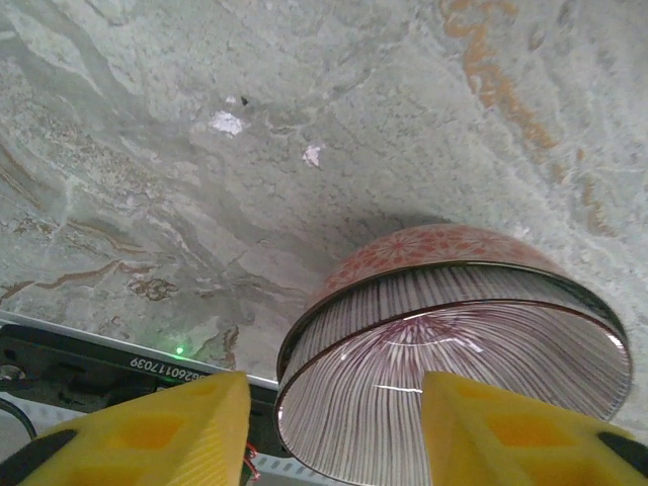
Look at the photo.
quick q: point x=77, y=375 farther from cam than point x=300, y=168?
yes

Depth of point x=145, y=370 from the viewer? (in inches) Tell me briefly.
The photo places point x=145, y=370 at a depth of 9.4 inches.

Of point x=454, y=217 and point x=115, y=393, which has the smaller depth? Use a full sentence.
In the comparison between point x=454, y=217 and point x=115, y=393, the closer to the camera is point x=454, y=217.

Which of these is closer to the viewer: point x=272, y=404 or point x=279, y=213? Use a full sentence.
Of point x=272, y=404 and point x=279, y=213, the camera is closer to point x=279, y=213.

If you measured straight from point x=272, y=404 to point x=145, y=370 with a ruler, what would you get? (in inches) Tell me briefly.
Point x=272, y=404 and point x=145, y=370 are 3.2 inches apart.

